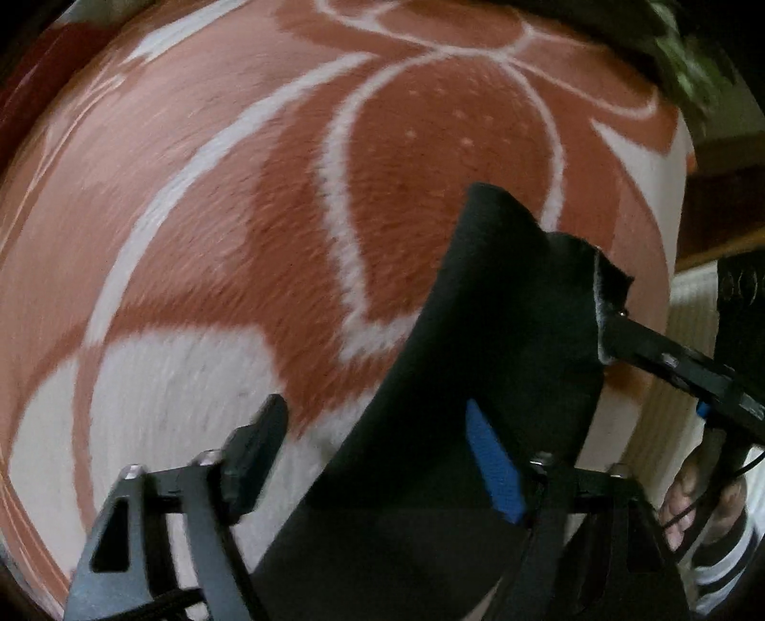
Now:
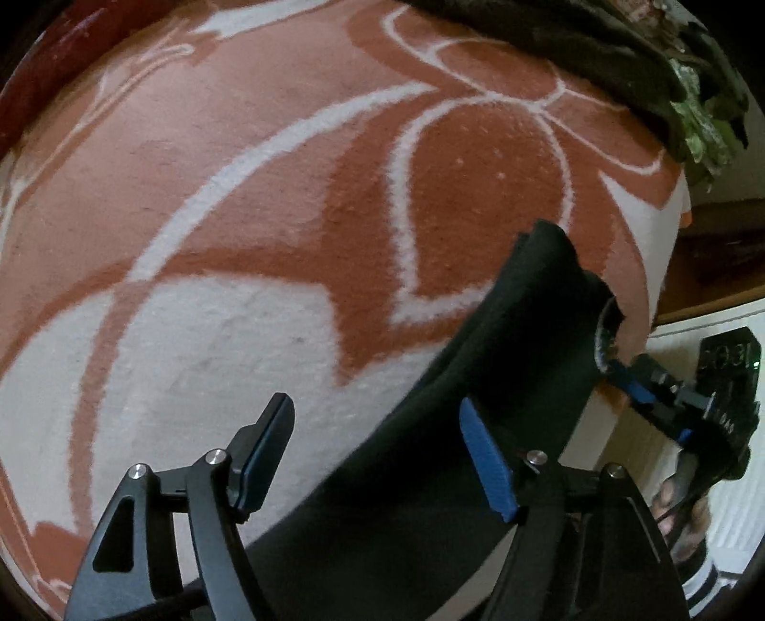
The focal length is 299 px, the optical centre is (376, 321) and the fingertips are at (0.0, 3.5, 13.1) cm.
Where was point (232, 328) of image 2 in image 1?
[176, 387]
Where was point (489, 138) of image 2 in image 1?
[446, 99]
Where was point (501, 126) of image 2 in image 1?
[461, 83]
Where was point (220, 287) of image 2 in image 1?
[158, 344]
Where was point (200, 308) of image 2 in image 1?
[146, 369]
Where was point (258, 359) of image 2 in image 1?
[207, 417]
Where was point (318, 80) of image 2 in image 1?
[242, 79]
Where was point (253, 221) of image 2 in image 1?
[179, 263]
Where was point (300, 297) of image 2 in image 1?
[236, 344]
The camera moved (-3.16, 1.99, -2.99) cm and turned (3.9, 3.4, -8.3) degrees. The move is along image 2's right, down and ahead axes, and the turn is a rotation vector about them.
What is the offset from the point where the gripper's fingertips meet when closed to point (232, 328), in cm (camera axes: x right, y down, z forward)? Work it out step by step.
Match in image 1: (176, 387)
Lens distortion: too large to triangulate
Depth by eye: about 13.7 cm
Right of the camera: about -7.2 cm
Down from the camera: about 0.4 cm
Offset = (right, down, depth) - fingertips = (-7.2, 0.4, 13.7) - (0.0, 3.5, 13.1) = (-7.2, -3.1, 0.6) cm
Between the fingers? no
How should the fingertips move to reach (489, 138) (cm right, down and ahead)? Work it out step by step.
Match in image 1: (446, 99)
Lens distortion: too large to triangulate
Depth by eye: about 18.0 cm
Right of the camera: about 8.4 cm
Down from the camera: about -13.6 cm
Offset = (right, down, depth) - fingertips = (8.4, -13.6, 18.0) - (0.0, 3.5, 13.1) = (8.4, -17.1, 4.9) cm
Between the fingers? no
